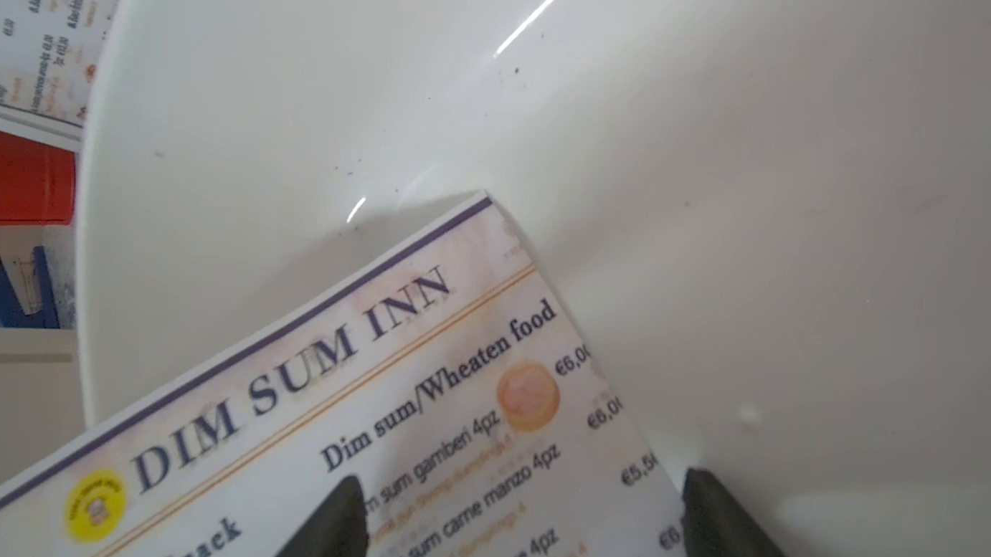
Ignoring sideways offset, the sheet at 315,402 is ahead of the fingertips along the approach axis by 20 millimetres.
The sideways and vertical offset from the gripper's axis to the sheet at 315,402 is 50 millimetres to the left and 5 millimetres up.
